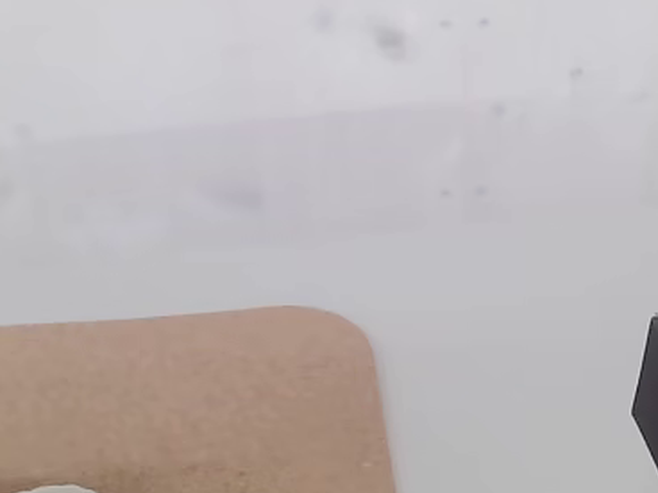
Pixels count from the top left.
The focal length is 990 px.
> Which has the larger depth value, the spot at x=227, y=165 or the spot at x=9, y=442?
Farther: the spot at x=227, y=165
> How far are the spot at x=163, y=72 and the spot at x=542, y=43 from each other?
The distance is about 25.1 centimeters.
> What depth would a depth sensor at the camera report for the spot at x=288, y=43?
62.3 centimeters.
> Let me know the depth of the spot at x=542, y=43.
63.3 centimeters, roughly.
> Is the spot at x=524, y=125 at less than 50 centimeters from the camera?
No
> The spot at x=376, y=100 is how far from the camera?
I'd say 65.2 centimeters.
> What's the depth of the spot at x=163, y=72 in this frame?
I'd estimate 62.8 centimeters.
